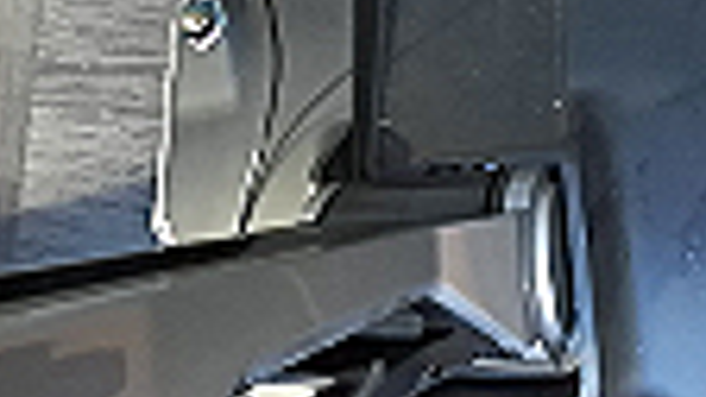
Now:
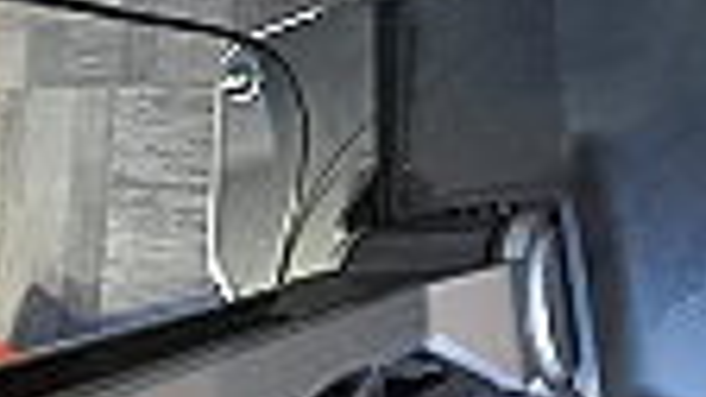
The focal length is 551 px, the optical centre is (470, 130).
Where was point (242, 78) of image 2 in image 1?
[203, 20]
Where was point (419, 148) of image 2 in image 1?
[399, 105]
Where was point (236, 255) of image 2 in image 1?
[186, 211]
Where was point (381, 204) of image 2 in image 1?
[356, 160]
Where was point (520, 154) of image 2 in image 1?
[510, 113]
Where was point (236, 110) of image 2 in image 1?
[193, 55]
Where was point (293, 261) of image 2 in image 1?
[255, 215]
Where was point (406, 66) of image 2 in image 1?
[387, 17]
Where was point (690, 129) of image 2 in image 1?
[696, 89]
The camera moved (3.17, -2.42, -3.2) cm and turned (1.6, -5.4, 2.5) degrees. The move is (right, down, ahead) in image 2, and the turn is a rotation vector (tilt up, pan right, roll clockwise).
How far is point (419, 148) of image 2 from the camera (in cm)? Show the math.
Same point in image 1: (399, 105)
Lens distortion: small
With the camera's turn undone = (399, 105) rotated by (-1.6, 5.4, -2.5) degrees = (451, 123)
Shift in x = 451 - 419 = 32 px
Pixels from centre = 451 - 470 = -19 px
Depth = (focal length * move right - pixels from centre * move ahead) / shift = (551 * 3.17 - (-19) * (-3.2)) / 32 = (1746.67 - 60.8) / 32 = 1685.87 / 32 = 52.7 cm
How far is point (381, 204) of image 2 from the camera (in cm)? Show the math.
Same point in image 1: (356, 160)
Lens distortion: small
With the camera's turn undone = (356, 160) rotated by (-1.6, 5.4, -2.5) degrees = (411, 179)
Shift in x = 411 - 381 = 30 px
Pixels from centre = 411 - 470 = -59 px
Depth = (focal length * move right - pixels from centre * move ahead) / shift = (551 * 3.17 - (-59) * (-3.2)) / 30 = (1746.67 - 188.8) / 30 = 1557.87 / 30 = 51.9 cm
